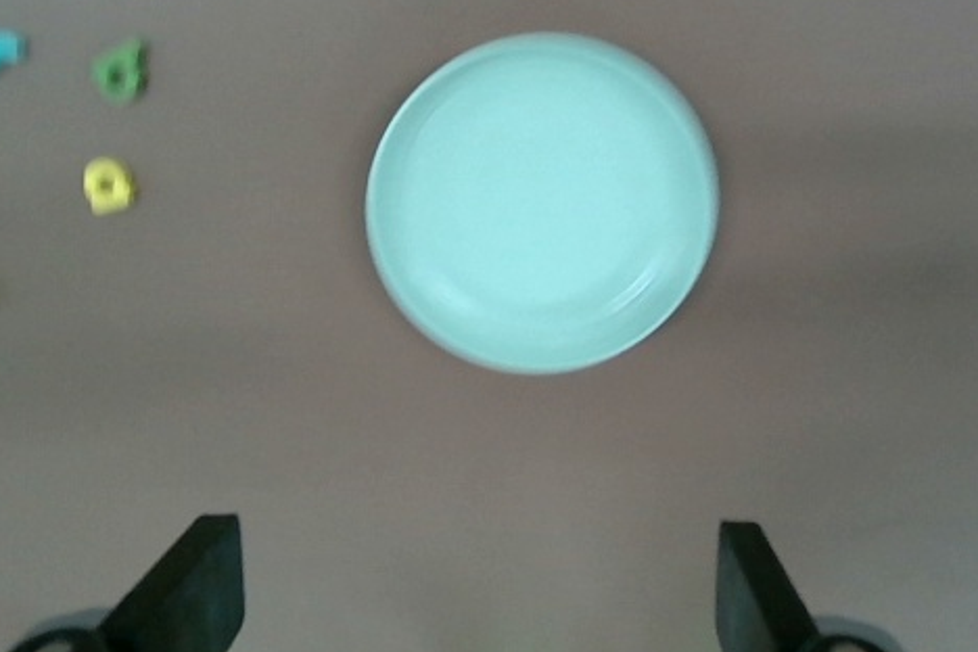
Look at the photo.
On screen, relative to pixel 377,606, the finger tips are higher.
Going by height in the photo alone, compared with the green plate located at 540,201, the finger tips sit lower.
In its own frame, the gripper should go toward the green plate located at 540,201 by 0.014 m to the right and 0.047 m up.
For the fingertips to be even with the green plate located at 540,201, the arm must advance 0.324 m.
